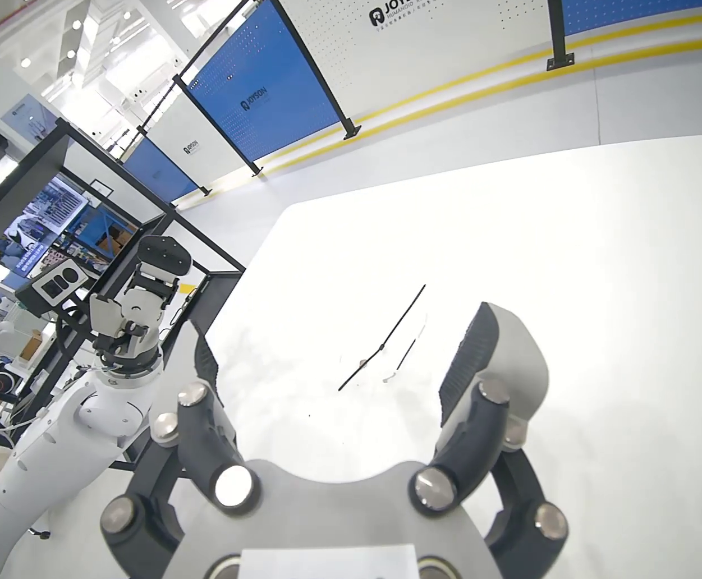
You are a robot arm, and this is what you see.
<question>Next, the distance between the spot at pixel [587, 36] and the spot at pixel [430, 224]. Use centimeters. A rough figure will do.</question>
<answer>203 centimeters</answer>
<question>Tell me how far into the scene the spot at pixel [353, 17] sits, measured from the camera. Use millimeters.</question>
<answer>1693 millimeters</answer>
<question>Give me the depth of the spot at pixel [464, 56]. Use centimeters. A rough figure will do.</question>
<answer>171 centimeters</answer>
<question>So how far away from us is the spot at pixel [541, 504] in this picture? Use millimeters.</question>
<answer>66 millimeters</answer>
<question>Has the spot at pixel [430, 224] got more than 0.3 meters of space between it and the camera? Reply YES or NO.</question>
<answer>YES</answer>
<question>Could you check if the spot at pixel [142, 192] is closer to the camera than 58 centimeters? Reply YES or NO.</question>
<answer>NO</answer>
